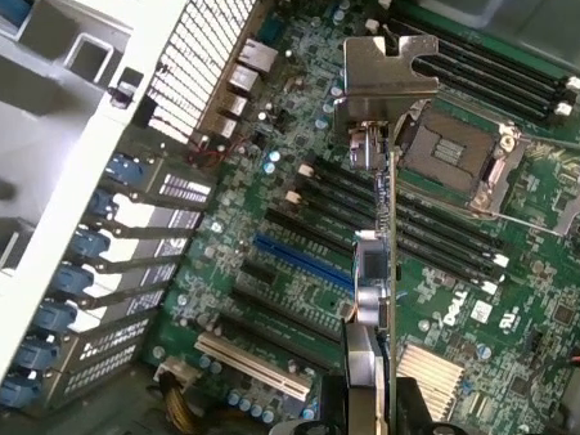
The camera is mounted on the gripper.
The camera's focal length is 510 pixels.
The distance from the camera to the point at [41, 28] is 39.4 centimetres.
The distance from the camera to the point at [380, 89] comes out to 14.2 centimetres.
distance from the point at [351, 7] to the point at [329, 328] is roughly 23.8 centimetres
Comparing the point at [329, 328] with the point at [125, 222], the nearer to the camera is the point at [125, 222].
The straight-line distance between the point at [427, 191] and the point at [380, 89] is 22.7 centimetres.
The distance between the lens and the point at [419, 180] is 35.7 centimetres.
Judging by eye, the point at [351, 7] is 37.1 centimetres from the camera.
